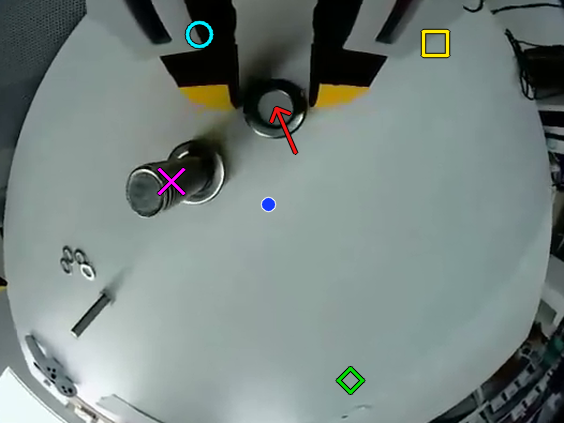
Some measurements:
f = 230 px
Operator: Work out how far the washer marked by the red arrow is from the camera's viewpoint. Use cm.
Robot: Roughly 12cm
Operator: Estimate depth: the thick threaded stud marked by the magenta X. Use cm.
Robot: Roughly 7cm
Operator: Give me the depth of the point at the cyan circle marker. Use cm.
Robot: Roughly 5cm
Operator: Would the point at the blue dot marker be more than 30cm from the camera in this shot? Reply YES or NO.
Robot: NO
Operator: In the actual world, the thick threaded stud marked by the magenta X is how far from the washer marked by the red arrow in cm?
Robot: Roughly 8cm
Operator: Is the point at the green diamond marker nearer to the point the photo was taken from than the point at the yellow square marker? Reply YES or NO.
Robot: NO
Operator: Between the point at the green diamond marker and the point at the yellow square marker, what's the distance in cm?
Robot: Roughly 35cm
